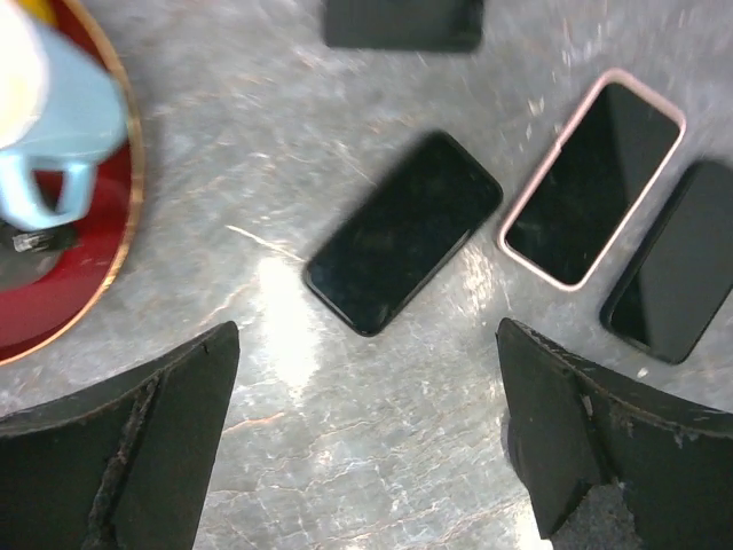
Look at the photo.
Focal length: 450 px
1. To shift a digital zoom from framing the black phone at x=414, y=25 to framing the pink-cased phone at x=614, y=75, which horizontal direction must the view pan in the image, right or left?
right
2. After a 90-degree clockwise rotation of the image, is the pink-cased phone at x=614, y=75 positioned above or below the black phone at x=414, y=25?
below
